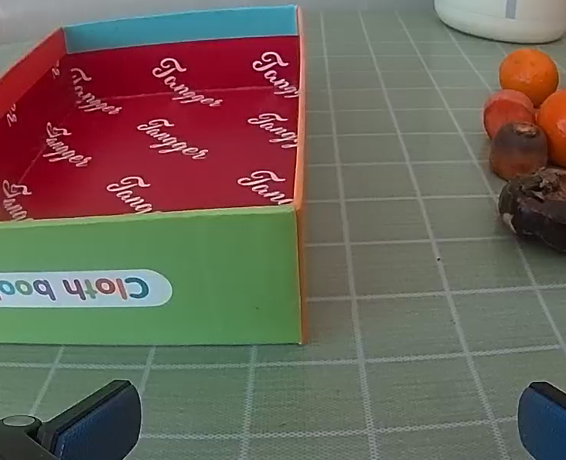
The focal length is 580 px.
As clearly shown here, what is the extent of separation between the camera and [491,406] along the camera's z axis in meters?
0.16

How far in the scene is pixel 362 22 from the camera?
0.49m

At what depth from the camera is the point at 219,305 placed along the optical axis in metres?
0.18

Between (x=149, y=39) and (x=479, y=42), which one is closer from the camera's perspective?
(x=149, y=39)

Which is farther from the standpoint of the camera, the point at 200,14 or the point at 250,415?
the point at 200,14

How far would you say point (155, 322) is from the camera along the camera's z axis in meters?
0.19

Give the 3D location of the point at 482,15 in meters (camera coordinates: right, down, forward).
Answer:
(0.161, -0.178, 0.432)

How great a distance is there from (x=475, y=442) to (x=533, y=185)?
0.11 meters

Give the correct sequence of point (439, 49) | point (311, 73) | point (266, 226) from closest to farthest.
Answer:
point (266, 226) → point (311, 73) → point (439, 49)

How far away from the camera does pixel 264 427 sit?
0.544ft

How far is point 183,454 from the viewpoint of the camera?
0.16 meters

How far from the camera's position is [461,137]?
0.31m

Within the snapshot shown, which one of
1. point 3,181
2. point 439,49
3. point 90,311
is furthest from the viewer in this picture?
point 439,49

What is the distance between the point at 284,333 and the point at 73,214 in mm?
134

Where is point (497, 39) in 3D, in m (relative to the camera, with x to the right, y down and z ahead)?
(0.176, -0.160, 0.440)

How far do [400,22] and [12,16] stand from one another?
0.41m

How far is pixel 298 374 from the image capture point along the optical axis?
7.19 inches

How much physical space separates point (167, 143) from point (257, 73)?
0.289ft

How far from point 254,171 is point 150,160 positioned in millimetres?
60

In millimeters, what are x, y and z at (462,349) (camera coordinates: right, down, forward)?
(60, 40, 185)

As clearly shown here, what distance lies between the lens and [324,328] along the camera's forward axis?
200 millimetres

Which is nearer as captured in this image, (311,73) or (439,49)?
(311,73)

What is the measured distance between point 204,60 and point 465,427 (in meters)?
0.29
